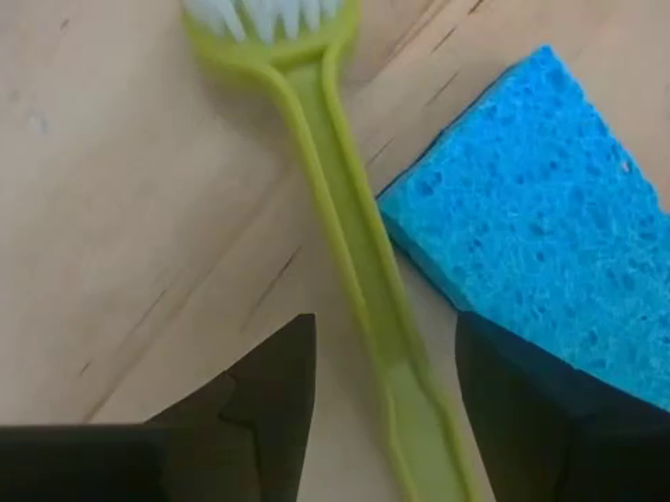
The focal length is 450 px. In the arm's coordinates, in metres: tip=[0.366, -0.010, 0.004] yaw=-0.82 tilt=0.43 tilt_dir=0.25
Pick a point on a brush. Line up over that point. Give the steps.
Brush: pixel (365, 265)
Going straight down, the gripper lands at: (390, 331)
Gap right in the image ≈ -0.008 m
Gap up in the image ≈ 0.017 m
Image right, in the arm's axes = (cos(yaw), sin(yaw)) = (cos(-0.82), sin(-0.82)) = (0.682, -0.731)
Image up, in the arm's axes = (-sin(yaw), cos(yaw)) = (0.731, 0.682)
Move = gap right × image right + gap up × image up = -0.008 × (0.682, -0.731) + 0.017 × (0.731, 0.682) = (0.007, 0.017) m
New position = tip + move = (0.366, -0.010) + (0.007, 0.017) = (0.373, 0.007) m
Length of the move = √(0.007² + 0.017²) = 0.018 m
Already lined up (within 0.02 m)? 0.018 < 0.02, so yes
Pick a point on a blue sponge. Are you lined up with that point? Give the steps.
Blue sponge: pixel (574, 265)
Going straight down, the gripper lands at: (390, 331)
Gap right in the image ≈ 0.051 m
Gap up in the image ≈ 0.017 m
Image right, in the arm's axes = (cos(yaw), sin(yaw)) = (cos(-0.82), sin(-0.82)) = (0.682, -0.731)
Image up, in the arm's axes = (-sin(yaw), cos(yaw)) = (0.731, 0.682)
Move = gap right × image right + gap up × image up = 0.051 × (0.682, -0.731) + 0.017 × (0.731, 0.682) = (0.047, -0.026) m
New position = tip + move = (0.366, -0.010) + (0.047, -0.026) = (0.413, -0.036) m
Length of the move = √(0.047² + (-0.026)²) = 0.054 m
Lined up (within 0.02 m)? 0.054 ≥ 0.02, so no
